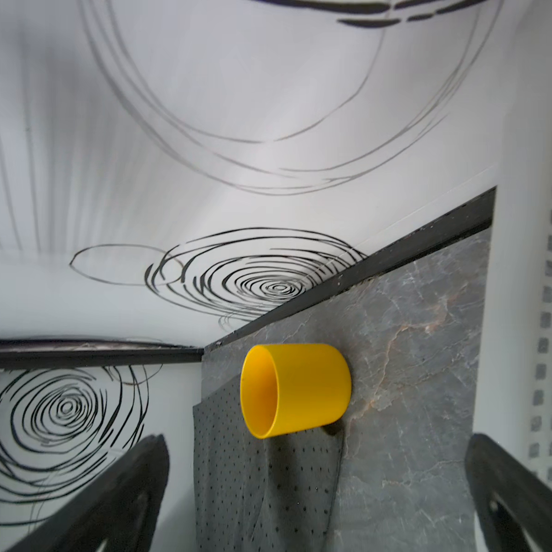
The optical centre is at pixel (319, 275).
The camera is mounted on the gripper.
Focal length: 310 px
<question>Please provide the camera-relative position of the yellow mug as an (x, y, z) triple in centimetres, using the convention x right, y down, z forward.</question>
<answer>-2.1, 9.8, 29.1</answer>
